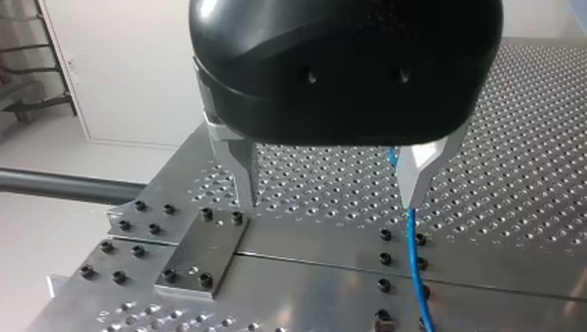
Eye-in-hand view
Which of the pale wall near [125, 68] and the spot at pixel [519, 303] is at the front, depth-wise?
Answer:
spot at pixel [519, 303]
